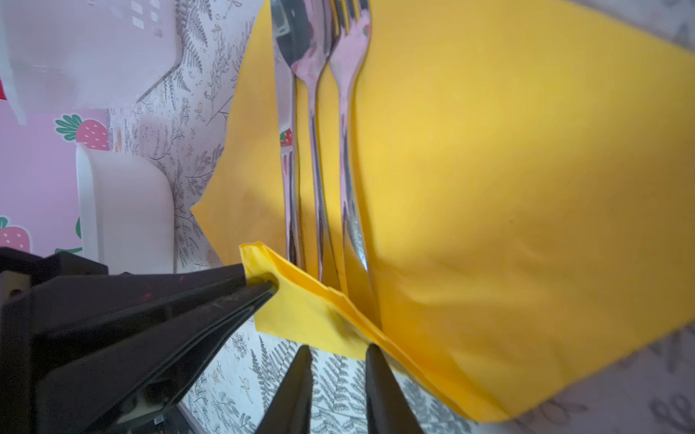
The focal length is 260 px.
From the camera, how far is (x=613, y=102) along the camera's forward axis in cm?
6.3

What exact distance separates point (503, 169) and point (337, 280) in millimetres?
81

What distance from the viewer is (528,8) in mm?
71

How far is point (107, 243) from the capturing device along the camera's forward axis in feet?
0.733

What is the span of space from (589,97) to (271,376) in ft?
0.672

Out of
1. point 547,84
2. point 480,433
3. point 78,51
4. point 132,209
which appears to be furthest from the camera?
point 132,209

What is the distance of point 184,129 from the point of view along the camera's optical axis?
0.241m

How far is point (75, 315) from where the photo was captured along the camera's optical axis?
0.287 feet

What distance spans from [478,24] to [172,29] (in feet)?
0.852

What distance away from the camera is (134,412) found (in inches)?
3.99

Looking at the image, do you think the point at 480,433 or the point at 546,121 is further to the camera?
the point at 480,433

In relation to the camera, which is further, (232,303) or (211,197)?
(211,197)

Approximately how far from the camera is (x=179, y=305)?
0.352 feet

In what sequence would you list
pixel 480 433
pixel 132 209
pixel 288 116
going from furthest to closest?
pixel 132 209 > pixel 288 116 > pixel 480 433

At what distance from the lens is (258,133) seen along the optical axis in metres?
0.157

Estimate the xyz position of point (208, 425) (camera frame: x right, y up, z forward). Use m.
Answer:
(-0.144, -0.202, 0.262)

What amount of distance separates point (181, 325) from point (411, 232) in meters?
0.095

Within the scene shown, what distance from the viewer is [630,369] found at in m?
0.066

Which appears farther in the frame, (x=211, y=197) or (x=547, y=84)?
(x=211, y=197)

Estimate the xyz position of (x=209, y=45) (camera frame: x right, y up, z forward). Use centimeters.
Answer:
(-10.8, 12.6, 19.4)

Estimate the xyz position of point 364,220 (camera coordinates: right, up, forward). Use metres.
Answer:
(0.007, -0.001, 0.109)

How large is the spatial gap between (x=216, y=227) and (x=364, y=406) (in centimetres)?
15.3
